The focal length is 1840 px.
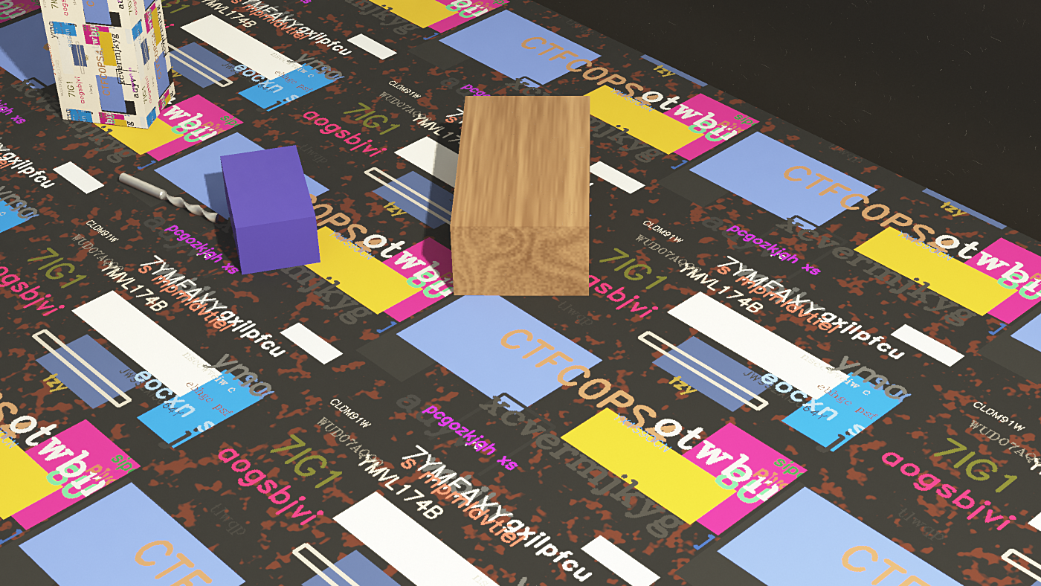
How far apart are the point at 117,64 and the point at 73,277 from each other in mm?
136

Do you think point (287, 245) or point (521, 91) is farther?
point (521, 91)

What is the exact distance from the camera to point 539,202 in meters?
0.81

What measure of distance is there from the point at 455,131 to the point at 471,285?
14.1 cm

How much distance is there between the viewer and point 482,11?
1.03 metres

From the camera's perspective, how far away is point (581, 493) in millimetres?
712

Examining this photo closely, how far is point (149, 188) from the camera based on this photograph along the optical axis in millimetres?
886

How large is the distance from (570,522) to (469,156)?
0.21 m

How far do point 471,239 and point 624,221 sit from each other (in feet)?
0.31

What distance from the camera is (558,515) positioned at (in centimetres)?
70.2

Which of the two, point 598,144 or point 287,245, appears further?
point 598,144

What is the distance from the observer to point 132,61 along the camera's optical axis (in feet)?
3.00

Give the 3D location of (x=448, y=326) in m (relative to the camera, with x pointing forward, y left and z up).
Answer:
(0.799, 0.031, -0.015)

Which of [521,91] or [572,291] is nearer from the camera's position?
[572,291]

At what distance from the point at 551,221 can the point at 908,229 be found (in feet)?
0.57

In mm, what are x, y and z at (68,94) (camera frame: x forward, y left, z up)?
(937, 231, 101)

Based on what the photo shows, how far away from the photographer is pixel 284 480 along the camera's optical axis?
2.369 feet

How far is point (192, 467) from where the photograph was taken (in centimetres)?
72.9

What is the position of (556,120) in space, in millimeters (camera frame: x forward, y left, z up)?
(865, -17, 81)

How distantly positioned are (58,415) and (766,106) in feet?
1.49

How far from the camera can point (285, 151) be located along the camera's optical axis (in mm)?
871
